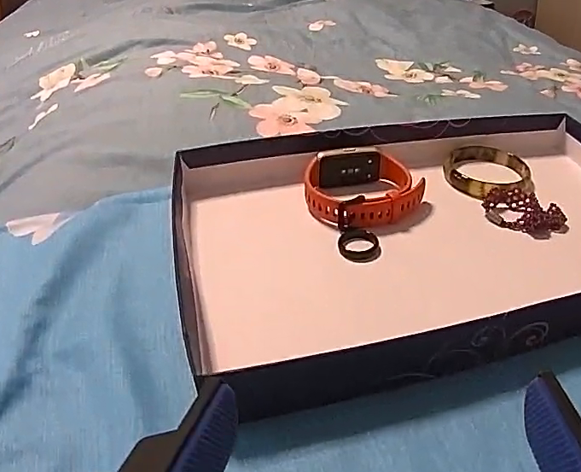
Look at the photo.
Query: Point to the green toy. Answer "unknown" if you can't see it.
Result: unknown
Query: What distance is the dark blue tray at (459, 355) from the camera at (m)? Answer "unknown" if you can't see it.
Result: 0.204m
